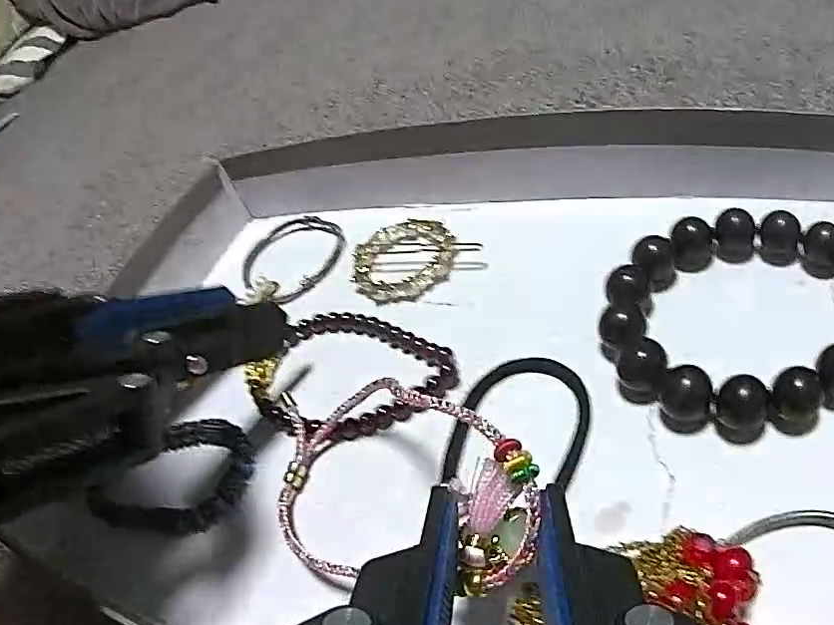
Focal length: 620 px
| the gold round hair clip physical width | 4.2 centimeters |
